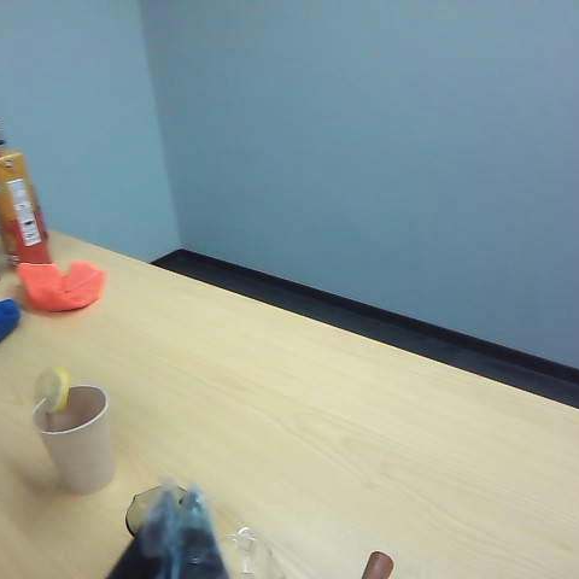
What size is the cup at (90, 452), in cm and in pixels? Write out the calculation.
Actual span ~ 9.3 cm
Edge pixels: (67, 403), (105, 484)
Span in the image = sqrt((105 - 67)**2 + (484 - 403)**2) = 89 px
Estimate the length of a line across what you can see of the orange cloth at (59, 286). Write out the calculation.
Actual span ~ 13.4 cm
Edge pixels: (25, 287), (103, 285)
Span in the image = sqrt((103 - 25)**2 + (287 - 285)**2) = 78 px
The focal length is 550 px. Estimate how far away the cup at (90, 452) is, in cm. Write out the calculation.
Depth = focal length * actual span / span in the image = 550 * 9.3 / 89 = 57.5 cm
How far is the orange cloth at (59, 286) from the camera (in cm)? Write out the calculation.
Depth = focal length * actual span / span in the image = 550 * 13.4 / 78 = 94.5 cm
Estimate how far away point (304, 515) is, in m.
0.523
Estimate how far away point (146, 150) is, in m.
2.651
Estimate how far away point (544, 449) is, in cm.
56.5
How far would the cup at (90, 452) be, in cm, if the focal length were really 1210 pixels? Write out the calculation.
Depth = focal length * actual span / span in the image = 1210 * 9.3 / 89 = 126.4 cm
